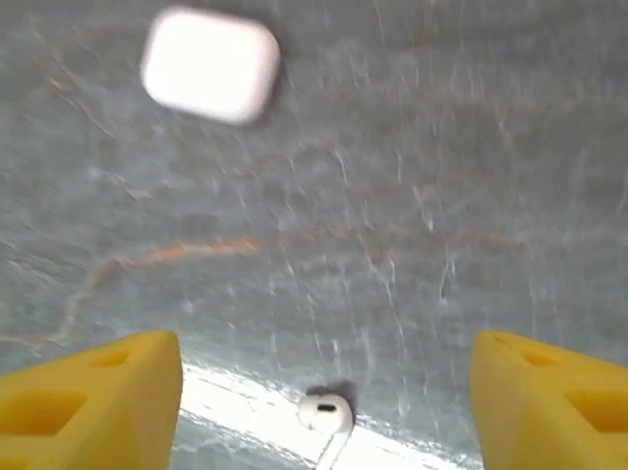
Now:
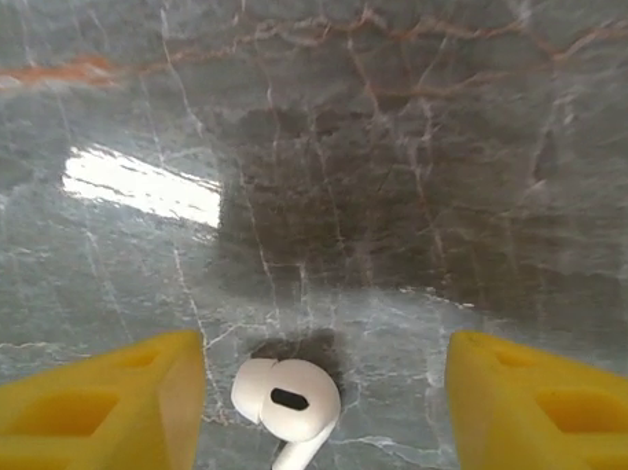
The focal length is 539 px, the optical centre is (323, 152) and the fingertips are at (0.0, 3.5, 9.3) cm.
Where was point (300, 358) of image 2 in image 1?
[333, 393]
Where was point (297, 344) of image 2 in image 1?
[331, 388]
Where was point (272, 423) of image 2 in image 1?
[317, 423]
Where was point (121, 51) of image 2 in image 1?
[260, 236]
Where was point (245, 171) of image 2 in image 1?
[310, 292]
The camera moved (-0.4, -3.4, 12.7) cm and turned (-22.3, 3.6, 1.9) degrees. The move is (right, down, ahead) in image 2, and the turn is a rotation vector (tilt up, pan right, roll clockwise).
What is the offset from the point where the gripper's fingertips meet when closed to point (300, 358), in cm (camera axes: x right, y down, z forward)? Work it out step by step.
Match in image 1: (333, 393)
Lens distortion: small
Without the rotation = (333, 393) rotated by (22.3, -3.6, -1.9) degrees = (303, 169)
Disparity in y = 169 - 358 = -189 px
Pixels from centre = 169 - 152 = 17 px
Depth = (focal length · move down - pixels from centre · move ahead) / disparity = (539 · (-3.4) - 17 · 12.7) / (-189) = (-1832.6 - 215.9) / (-189) = -2048.5 / (-189) = 10.8 cm
Right of the camera = (x - centre x) · depth / focal length = (300 - 323) · 10.8 / 539 = -0.5 cm
Down from the camera = (y - centre y) · depth / focal length = (358 - 152) · 10.8 / 539 = 4.1 cm
From the fingertips = (right, down, depth) - fingertips = (-0.5, 4.1, 10.8) - (0.0, 3.5, 9.3) = (-0.5, 0.6, 1.5) cm
Between the fingers? maybe
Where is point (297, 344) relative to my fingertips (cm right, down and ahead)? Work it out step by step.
Match in image 1: (331, 388)
Lens distortion: small
Without the rotation = (331, 388) rotated by (22.3, -3.6, -1.9) degrees = (301, 165)
Disparity in y = 165 - 344 = -179 px
Pixels from centre = 165 - 152 = 13 px
Depth = (focal length · move down - pixels from centre · move ahead) / disparity = (539 · (-3.4) - 13 · 12.7) / (-179) = (-1832.6 - 165.1) / (-179) = -1997.7 / (-179) = 11.2 cm
Right of the camera = (x - centre x) · depth / focal length = (297 - 323) · 11.2 / 539 = -0.5 cm
Down from the camera = (y - centre y) · depth / focal length = (344 - 152) · 11.2 / 539 = 4.0 cm
From the fingertips = (right, down, depth) - fingertips = (-0.5, 4.0, 11.2) - (0.0, 3.5, 9.3) = (-0.5, 0.5, 1.9) cm
Between the fingers? maybe
